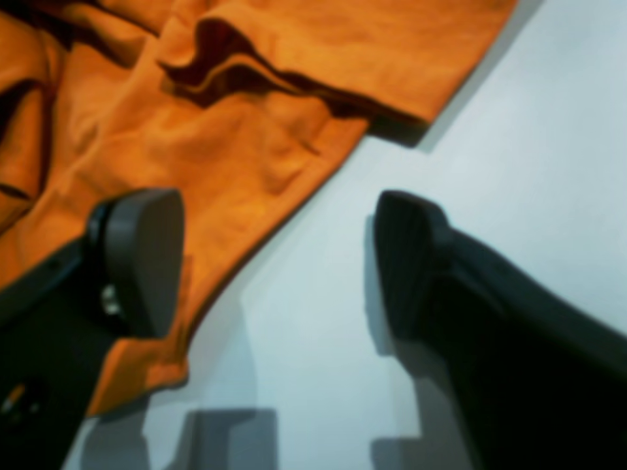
Query: Tell me the distance between the camera and pixel (x=439, y=344). Tell me briefly.
Result: From the lens, pixel (x=439, y=344) is about 3 inches away.
Query: Does pixel (x=413, y=128) sit beyond the 11 inches mark from the camera? Yes or no?
Result: no
Query: Depth check: which is nearer the camera, pixel (x=401, y=343) or pixel (x=89, y=117)? Use a full sentence.
Result: Measured from the camera, the closer of pixel (x=401, y=343) and pixel (x=89, y=117) is pixel (x=401, y=343).
Query: Tell me how far it is between pixel (x=439, y=344) and pixel (x=230, y=38). Use a full sentence.
Result: The actual distance between pixel (x=439, y=344) and pixel (x=230, y=38) is close to 6 inches.
Query: Okay, pixel (x=592, y=250) versus pixel (x=248, y=88): which one's closer to the camera? Use a full sentence.
Result: Comparing pixel (x=592, y=250) with pixel (x=248, y=88), the nearer to the camera is pixel (x=592, y=250).
Query: What distance separates pixel (x=413, y=128) from pixel (x=248, y=88)? Tell me briefly.
Result: The 3D distance between pixel (x=413, y=128) and pixel (x=248, y=88) comes to 3 inches.
